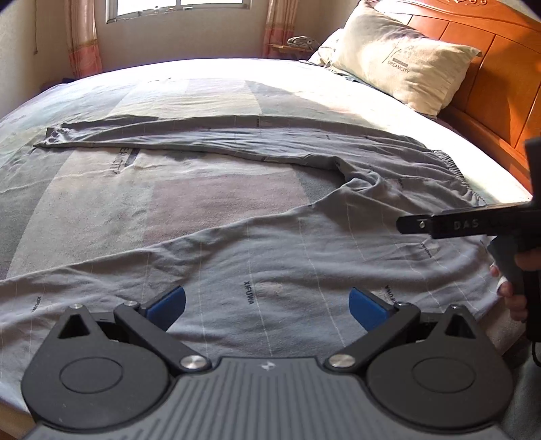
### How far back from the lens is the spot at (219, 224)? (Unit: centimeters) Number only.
23.7

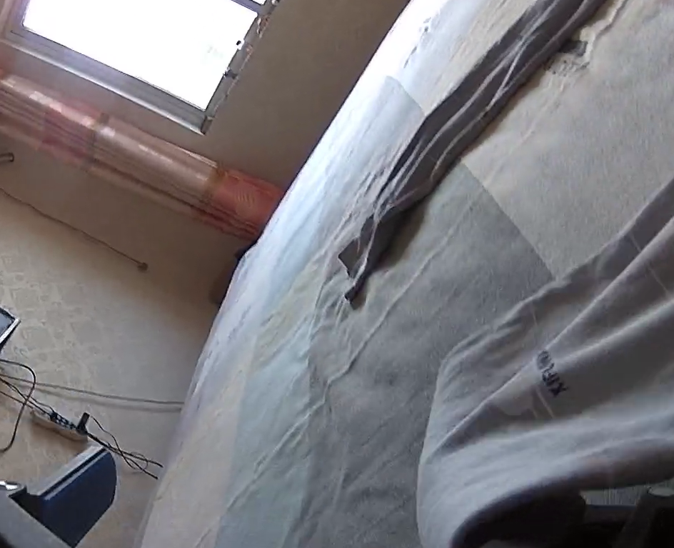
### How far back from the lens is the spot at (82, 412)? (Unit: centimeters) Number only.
169.5

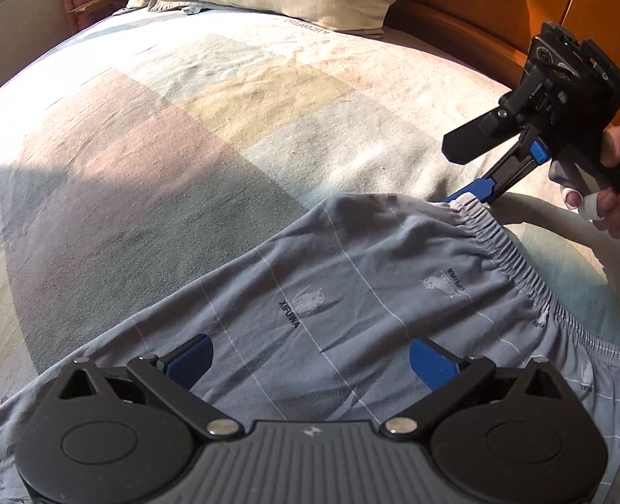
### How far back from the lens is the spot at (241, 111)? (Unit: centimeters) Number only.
28.2

